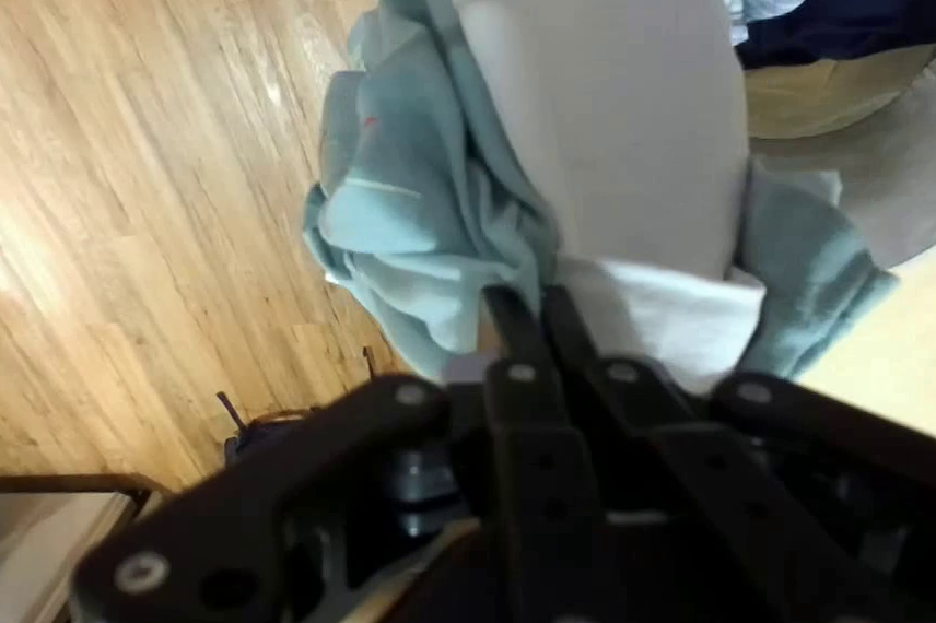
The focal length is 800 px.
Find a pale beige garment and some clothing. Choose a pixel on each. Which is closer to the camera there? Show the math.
Pale beige garment: pixel (806, 100), depth ≈ 75.4 cm
Clothing: pixel (875, 14), depth ≈ 65.7 cm
Compare the depths: 65.7 < 75.4
Closer: clothing
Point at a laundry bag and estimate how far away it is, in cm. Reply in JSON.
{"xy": [928, 160], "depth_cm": 62.0}
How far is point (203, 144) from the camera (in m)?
1.68
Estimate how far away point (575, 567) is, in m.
0.08
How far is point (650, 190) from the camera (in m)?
0.17
